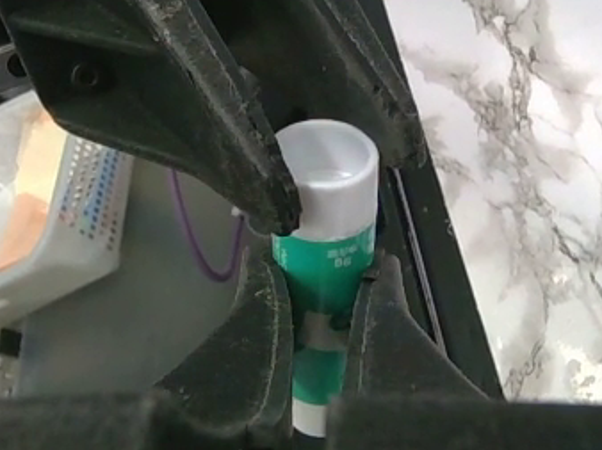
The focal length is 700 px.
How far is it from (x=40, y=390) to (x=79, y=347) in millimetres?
68

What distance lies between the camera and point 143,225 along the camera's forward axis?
2.518 ft

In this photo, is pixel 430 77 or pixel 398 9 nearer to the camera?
pixel 430 77

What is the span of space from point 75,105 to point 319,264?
0.228 ft

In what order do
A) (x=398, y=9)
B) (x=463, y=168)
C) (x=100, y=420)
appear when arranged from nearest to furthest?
1. (x=100, y=420)
2. (x=463, y=168)
3. (x=398, y=9)

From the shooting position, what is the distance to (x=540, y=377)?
0.403 m

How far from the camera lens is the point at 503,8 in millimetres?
539

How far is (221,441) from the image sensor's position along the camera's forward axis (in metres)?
0.045

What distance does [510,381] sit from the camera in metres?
0.415

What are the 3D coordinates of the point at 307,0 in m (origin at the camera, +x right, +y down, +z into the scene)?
(0.001, -0.038, 0.116)

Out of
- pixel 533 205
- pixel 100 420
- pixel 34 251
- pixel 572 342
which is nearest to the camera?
pixel 100 420

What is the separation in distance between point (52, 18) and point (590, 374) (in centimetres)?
34.4

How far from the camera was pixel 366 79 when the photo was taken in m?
0.117

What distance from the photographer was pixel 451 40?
564 millimetres

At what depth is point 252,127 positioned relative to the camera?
11.7 cm

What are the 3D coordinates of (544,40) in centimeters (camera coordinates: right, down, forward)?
(18.0, -13.7, 49.7)

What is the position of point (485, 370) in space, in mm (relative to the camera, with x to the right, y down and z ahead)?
(114, 90, 431)

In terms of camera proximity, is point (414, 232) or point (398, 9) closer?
point (414, 232)

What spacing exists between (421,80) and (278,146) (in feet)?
1.558

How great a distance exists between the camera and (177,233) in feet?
2.356

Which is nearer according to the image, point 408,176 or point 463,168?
point 463,168

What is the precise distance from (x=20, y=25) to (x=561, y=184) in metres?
0.374

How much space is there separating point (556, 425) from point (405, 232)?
0.492 meters
